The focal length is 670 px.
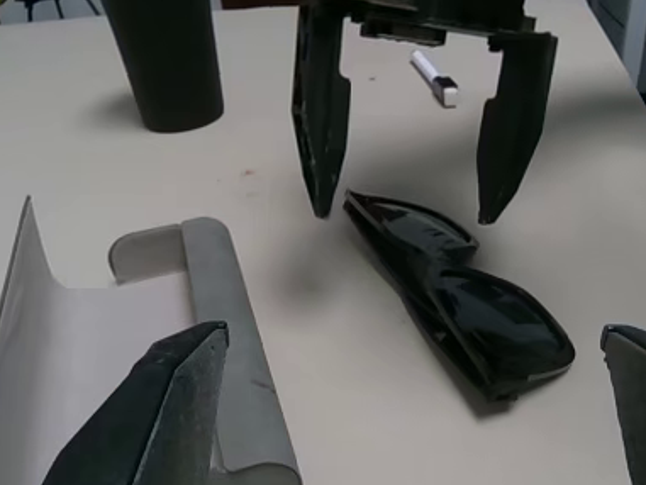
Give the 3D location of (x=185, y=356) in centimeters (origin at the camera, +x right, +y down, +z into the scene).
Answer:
(-2.1, 1.8, 10.4)

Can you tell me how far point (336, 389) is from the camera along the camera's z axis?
0.244m

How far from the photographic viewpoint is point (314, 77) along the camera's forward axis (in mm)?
234

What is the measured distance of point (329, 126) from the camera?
240 mm

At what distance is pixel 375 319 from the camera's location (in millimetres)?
275

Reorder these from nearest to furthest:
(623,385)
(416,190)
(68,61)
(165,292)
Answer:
(623,385)
(165,292)
(416,190)
(68,61)

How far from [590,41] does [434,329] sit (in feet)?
1.292

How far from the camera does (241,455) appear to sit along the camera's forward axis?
19.5 centimetres

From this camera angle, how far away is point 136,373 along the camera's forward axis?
0.099 m

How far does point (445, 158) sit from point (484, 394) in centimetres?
19.7

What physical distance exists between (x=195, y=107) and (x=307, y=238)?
0.599 ft

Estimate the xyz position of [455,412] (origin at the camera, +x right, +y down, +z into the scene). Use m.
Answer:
(0.046, 0.059, 0.227)

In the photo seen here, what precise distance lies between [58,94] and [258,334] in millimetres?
424

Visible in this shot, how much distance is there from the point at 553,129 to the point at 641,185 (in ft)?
0.276

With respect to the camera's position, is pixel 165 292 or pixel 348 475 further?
pixel 165 292

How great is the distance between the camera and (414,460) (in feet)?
0.695

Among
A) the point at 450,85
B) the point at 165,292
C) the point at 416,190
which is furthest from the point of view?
the point at 450,85

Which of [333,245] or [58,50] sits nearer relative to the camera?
[333,245]

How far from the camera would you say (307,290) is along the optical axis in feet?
0.980

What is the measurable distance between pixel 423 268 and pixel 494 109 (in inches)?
2.78

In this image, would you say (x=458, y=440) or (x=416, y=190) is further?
(x=416, y=190)

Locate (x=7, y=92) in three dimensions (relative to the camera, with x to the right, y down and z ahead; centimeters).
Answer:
(-27.9, -13.3, 60.6)

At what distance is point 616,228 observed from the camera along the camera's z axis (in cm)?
31.1
